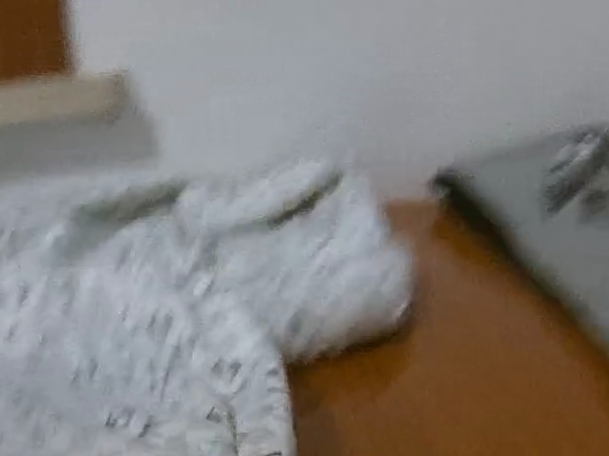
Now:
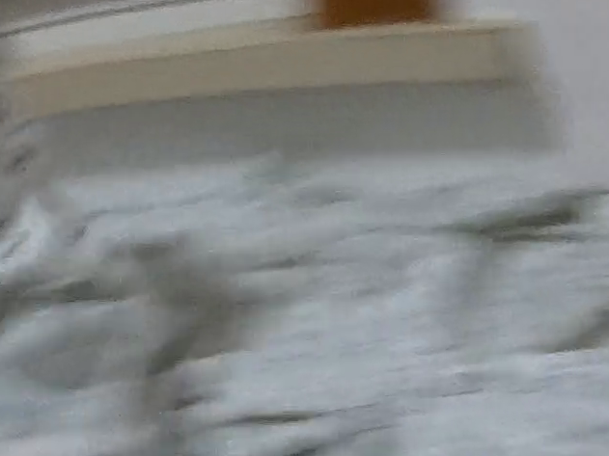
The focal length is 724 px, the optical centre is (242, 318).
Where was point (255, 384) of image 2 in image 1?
out of view
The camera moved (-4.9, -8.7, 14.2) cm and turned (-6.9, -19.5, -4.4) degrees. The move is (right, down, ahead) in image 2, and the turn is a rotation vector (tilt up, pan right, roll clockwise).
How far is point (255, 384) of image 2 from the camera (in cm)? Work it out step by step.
In image 1: out of view, so can't triangulate
Depth by eye ~ 26.8 cm
